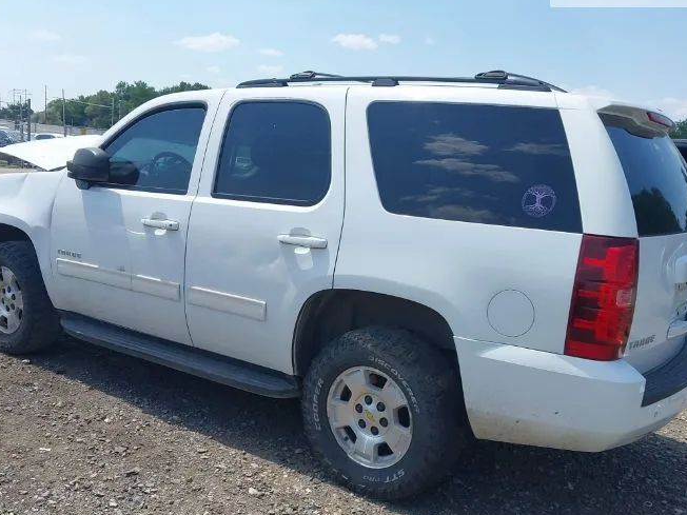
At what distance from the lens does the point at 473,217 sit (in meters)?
3.29

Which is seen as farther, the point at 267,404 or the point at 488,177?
the point at 267,404

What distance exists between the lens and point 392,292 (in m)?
3.43

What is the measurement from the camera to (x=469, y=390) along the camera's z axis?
3.27 metres

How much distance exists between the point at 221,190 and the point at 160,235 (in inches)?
18.9

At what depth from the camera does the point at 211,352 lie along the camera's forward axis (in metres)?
4.29

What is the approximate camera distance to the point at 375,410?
11.8 feet

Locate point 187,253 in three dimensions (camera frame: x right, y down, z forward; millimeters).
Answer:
(-887, -23, 4182)

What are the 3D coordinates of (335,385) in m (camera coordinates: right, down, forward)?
(-0.04, 0.65, 3.68)

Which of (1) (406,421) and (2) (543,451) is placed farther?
(2) (543,451)

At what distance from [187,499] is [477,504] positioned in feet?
4.67

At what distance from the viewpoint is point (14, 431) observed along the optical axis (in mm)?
4121

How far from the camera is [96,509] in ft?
11.0

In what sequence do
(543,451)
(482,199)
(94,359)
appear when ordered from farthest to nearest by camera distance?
(94,359), (543,451), (482,199)

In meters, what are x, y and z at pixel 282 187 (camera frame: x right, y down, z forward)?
(-0.32, -0.37, 3.93)

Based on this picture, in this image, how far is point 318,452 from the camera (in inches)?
149

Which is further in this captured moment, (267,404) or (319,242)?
(267,404)

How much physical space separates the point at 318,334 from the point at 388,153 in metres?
1.06

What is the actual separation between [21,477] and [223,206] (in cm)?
172

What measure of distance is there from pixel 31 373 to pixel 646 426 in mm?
3917

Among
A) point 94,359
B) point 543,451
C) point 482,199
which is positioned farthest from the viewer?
point 94,359

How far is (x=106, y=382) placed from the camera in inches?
195

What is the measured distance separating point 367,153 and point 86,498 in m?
2.14
